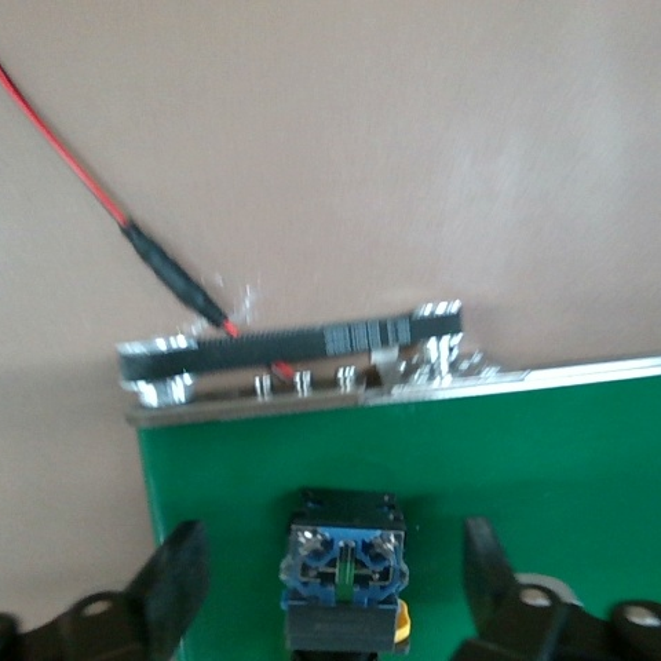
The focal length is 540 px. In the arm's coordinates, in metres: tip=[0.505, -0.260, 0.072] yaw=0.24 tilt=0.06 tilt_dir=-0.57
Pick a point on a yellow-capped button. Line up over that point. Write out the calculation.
Yellow-capped button: at (344, 565)
Spot straight below the gripper: (335, 538)
Error right in the picture: about 0.003 m
Error up in the picture: about -0.006 m
Picture right, in the arm's axes = (cos(yaw), sin(yaw)) = (cos(0.24), sin(0.24)) = (0.971, 0.238)
Picture up, in the arm's axes = (-sin(yaw), cos(yaw)) = (-0.238, 0.971)
Move = error right * picture right + error up * picture up = 0.003 * (0.971, 0.238) + (-0.006) * (-0.238, 0.971) = (0.004, -0.005) m
New position = tip + move = (0.505, -0.260) + (0.004, -0.005) = (0.509, -0.265) m
Distance to move = sqrt(0.004^2 + (-0.005)^2) = 0.006 m
Lined up to begin with (within 0.02 m)? 0.006 < 0.02, so yes
